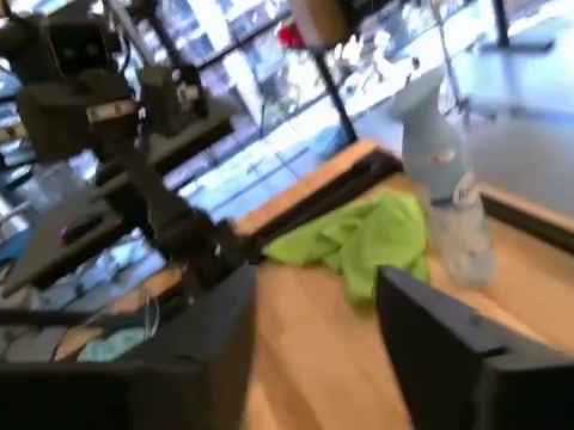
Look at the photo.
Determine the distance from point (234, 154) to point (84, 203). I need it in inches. 99.7
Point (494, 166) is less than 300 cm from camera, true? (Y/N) Y
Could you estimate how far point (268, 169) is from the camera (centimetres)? 327.4
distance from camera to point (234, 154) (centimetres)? 374.0
